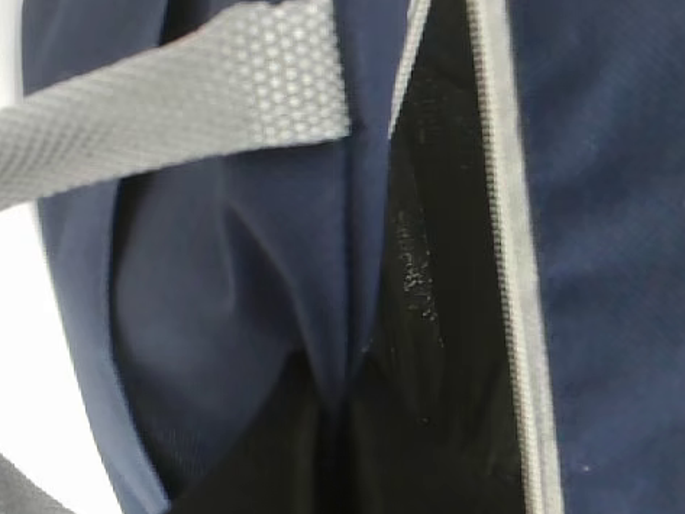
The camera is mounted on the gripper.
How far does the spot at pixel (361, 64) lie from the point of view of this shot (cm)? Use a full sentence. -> Measured from the camera, the spot at pixel (361, 64) is 10.4 cm away.
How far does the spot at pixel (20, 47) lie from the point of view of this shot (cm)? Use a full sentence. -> Measured from the camera, the spot at pixel (20, 47) is 28.4 cm away.
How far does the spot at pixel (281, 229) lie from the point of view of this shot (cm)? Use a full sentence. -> Measured from the camera, the spot at pixel (281, 229) is 11.1 cm away.
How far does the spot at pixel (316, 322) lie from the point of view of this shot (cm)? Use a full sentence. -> Measured from the camera, the spot at pixel (316, 322) is 11.2 cm away.
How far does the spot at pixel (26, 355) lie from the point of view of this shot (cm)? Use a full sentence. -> Measured from the camera, the spot at pixel (26, 355) is 30.4 cm away.
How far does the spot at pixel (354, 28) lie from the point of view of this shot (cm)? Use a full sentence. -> Measured from the camera, the spot at pixel (354, 28) is 10.3 cm away.
